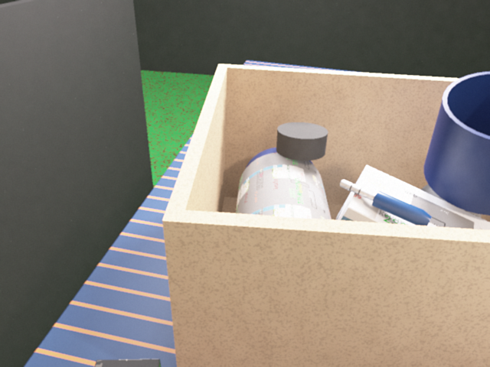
1. How far does the camera sit from the cylinder seen at <302, 141>? [mm] Number only.
343
2. Work out how far the point at <336, 184> is from the camera's viewpoint. [mm] Number only.
465
3. What is the distance between the point at <354, 278> and the cylinder seen at <302, 141>, measured point to point? [mm] Number only.
169
4. Guess how far the plug seen at <391, 205> is from the lens. [mm] Number only.
283
5. The point at <403, 271>: less than 300 millimetres from camera? Write 1 for yes and 0 for no.
1
